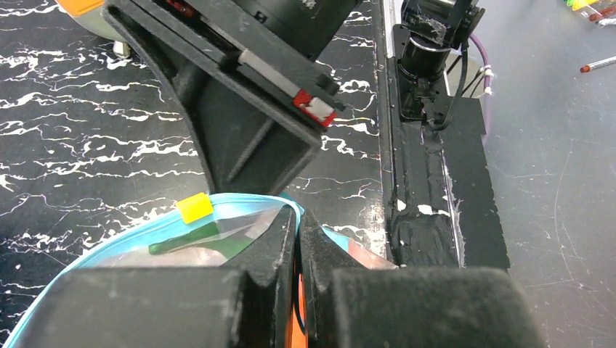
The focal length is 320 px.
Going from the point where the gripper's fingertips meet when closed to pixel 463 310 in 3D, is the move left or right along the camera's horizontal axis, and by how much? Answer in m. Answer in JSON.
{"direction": "right", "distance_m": 0.018}

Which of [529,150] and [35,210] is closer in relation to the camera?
[35,210]

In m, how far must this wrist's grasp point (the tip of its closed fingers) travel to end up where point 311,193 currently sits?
0.24

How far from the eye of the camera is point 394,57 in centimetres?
48.3

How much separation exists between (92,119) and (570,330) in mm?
631

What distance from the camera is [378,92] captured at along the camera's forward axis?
1.513 feet

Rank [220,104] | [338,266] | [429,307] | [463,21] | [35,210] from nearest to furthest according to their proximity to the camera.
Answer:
[429,307], [338,266], [220,104], [463,21], [35,210]

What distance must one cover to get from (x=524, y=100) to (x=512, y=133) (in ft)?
0.22

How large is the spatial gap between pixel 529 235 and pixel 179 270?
42.6cm

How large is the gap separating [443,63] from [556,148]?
7.33 inches

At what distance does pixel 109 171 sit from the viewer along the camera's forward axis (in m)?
0.41

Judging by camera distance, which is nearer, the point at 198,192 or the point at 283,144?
the point at 283,144

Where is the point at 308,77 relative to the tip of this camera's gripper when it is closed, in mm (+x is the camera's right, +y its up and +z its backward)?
(4, 57, 28)

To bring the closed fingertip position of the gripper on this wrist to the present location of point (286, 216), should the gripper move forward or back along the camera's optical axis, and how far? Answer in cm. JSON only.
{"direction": "back", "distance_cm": 1.9}

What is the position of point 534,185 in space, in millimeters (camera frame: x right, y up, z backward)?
(288, -11, -386)

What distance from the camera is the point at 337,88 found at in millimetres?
128

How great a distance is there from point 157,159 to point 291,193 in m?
0.18

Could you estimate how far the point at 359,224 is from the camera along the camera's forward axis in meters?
0.37

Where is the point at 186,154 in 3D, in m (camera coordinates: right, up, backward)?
(-0.154, 0.029, -0.415)

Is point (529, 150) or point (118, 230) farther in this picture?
point (529, 150)

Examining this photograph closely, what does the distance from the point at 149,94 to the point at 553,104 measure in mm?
593

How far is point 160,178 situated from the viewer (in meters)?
0.40

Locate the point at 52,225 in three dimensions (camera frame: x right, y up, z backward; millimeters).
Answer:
(-299, -59, -372)

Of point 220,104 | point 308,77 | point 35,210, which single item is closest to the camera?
point 308,77

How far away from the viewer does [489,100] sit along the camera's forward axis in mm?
452

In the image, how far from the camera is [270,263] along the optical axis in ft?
0.28

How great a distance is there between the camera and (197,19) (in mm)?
125
